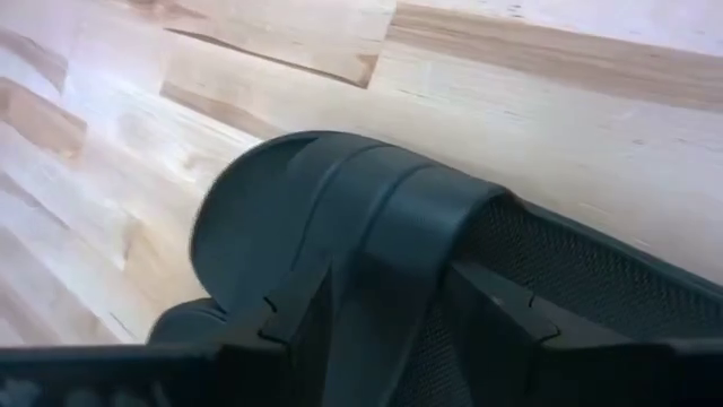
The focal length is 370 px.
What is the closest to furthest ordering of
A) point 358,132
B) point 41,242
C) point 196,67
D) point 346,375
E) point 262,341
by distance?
point 262,341, point 346,375, point 358,132, point 196,67, point 41,242

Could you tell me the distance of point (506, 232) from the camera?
12.1 cm

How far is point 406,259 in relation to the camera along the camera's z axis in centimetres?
10.5

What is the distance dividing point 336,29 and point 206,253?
0.423 feet

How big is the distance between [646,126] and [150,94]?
11.29 inches

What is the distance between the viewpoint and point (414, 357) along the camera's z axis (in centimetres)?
10.9

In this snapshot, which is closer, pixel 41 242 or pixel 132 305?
pixel 132 305

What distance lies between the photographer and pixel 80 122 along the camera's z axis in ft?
0.990

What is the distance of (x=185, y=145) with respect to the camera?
0.240 meters

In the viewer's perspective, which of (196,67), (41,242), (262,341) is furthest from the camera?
(41,242)

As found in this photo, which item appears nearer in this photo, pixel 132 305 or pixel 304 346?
pixel 304 346

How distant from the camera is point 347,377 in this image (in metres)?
0.114

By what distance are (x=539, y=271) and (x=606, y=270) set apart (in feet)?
0.063

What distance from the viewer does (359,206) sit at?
112mm

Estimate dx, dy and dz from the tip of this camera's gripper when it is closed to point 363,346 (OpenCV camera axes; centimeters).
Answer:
(-1.0, 2.6, 0.2)

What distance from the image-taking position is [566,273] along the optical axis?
0.117 m

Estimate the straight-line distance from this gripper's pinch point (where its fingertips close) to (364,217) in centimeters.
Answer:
1.6

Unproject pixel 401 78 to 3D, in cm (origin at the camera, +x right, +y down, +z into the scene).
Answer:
(1.9, -5.7, 17.1)

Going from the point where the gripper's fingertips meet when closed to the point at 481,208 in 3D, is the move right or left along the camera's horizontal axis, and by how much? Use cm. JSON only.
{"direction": "right", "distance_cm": 2.4}

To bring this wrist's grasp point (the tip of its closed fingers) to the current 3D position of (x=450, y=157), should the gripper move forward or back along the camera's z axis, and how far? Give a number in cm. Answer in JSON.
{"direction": "forward", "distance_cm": 5.0}

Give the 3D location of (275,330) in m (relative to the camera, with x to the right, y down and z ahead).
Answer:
(-0.015, 0.022, 0.063)

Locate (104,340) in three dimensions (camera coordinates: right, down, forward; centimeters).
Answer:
(-19.6, 10.7, 27.9)

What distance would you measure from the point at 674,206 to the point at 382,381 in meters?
0.113

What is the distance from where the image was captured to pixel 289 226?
4.93 inches

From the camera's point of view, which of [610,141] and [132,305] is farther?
[132,305]

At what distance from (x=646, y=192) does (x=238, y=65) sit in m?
0.212

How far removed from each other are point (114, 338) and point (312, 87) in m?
0.241
